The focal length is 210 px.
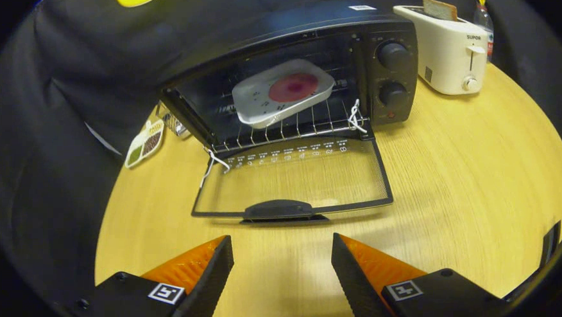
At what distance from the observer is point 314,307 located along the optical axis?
0.506 feet

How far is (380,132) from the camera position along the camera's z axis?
291 millimetres

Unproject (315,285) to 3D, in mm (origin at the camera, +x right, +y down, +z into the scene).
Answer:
(35, 152, 173)

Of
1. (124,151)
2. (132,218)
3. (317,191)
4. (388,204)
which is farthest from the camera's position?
(124,151)

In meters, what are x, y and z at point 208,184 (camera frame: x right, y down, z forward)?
(-0.113, 0.047, 0.308)

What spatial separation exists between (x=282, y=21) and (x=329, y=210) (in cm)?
28.8

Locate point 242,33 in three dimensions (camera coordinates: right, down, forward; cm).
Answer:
(-5.9, -21.1, 24.7)

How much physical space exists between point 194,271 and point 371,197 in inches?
8.19

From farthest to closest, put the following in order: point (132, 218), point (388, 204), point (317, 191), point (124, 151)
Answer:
point (124, 151), point (132, 218), point (317, 191), point (388, 204)

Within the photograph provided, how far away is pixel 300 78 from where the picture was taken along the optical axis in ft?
1.05

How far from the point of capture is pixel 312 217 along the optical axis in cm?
21.4

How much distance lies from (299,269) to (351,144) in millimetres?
202

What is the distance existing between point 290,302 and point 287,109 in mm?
268

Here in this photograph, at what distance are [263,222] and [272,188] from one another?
57 millimetres

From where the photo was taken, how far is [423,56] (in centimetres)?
27.3

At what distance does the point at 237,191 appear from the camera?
28.4 cm

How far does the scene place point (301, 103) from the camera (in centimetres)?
27.0

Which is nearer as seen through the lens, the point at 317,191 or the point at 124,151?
the point at 317,191

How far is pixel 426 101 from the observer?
31.0 cm

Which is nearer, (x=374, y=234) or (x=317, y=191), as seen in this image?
(x=374, y=234)

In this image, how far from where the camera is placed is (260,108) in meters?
0.29

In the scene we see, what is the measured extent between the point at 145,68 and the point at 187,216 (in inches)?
22.49
